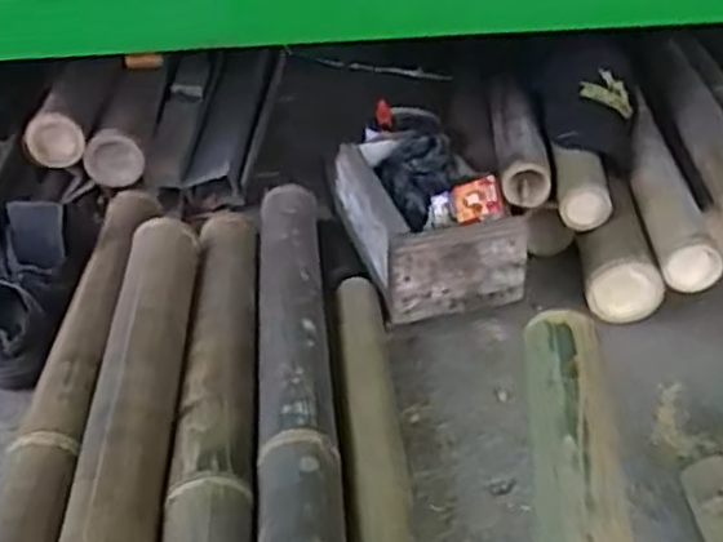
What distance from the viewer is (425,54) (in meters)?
1.932

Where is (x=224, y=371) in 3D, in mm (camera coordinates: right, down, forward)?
(-144, 104, 891)

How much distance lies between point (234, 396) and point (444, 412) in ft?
0.780

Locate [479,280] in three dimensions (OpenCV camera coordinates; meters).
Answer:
(0.142, 0.012, 1.042)

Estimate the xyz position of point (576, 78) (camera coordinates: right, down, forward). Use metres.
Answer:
(0.310, -0.279, 1.252)

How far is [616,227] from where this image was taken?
1113 mm

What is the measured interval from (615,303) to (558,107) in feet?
1.080

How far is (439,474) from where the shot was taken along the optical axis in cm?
85.9

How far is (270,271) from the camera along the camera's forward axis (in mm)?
1045

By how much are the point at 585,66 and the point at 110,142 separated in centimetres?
71.0

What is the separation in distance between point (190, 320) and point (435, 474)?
0.323m

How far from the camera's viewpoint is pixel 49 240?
108.7cm

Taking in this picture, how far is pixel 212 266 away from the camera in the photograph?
3.549 feet

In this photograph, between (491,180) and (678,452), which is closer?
(678,452)

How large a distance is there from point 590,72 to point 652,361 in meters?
0.443

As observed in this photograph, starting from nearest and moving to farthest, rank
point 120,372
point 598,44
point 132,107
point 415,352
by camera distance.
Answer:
1. point 120,372
2. point 415,352
3. point 598,44
4. point 132,107

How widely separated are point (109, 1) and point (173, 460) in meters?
0.629

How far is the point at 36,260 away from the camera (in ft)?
3.579

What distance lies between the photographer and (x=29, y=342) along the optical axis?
97.6 cm

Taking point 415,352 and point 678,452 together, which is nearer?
point 678,452

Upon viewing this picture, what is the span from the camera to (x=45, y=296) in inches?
41.89

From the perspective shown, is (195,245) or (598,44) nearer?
(195,245)

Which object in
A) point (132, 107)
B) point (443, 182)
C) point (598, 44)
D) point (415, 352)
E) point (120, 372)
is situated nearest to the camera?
point (120, 372)
